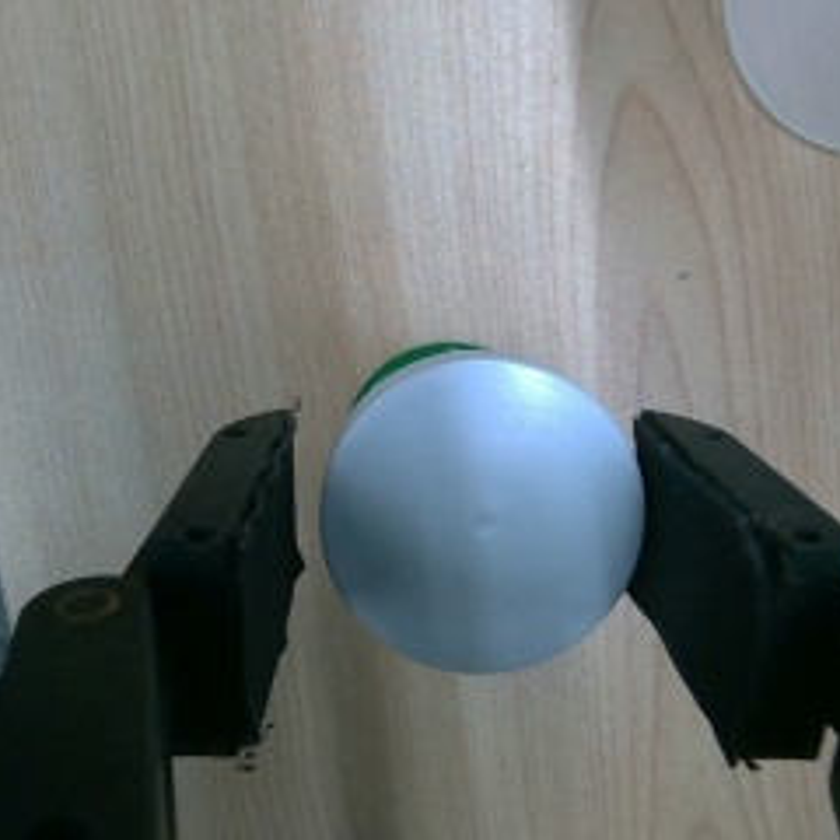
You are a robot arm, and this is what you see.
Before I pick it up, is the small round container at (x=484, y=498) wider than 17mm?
yep
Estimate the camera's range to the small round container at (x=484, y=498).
8.5cm
